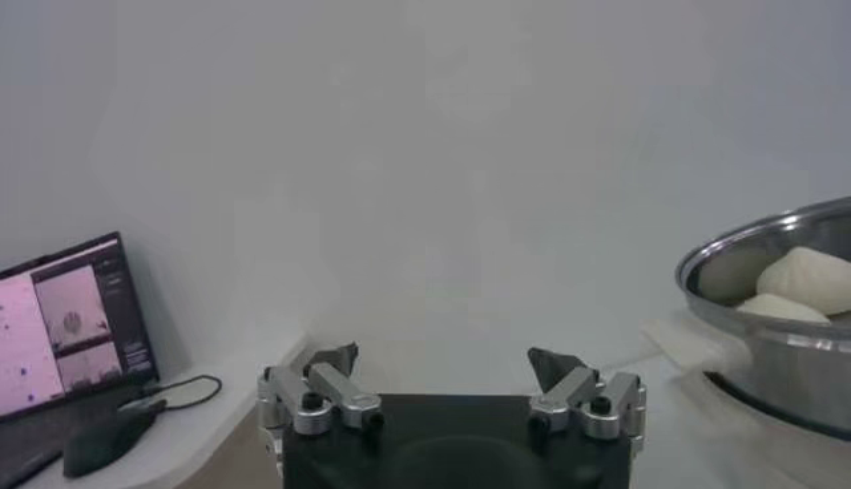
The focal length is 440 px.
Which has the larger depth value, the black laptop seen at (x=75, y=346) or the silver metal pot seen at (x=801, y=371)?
The black laptop.
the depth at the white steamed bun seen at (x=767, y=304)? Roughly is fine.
Around 14 inches.
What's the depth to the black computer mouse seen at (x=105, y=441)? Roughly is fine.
About 18 inches.
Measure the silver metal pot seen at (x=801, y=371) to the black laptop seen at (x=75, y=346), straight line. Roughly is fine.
About 37 inches, straight-line.
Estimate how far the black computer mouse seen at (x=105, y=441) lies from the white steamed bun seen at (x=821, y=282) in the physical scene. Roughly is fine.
28 inches or so.
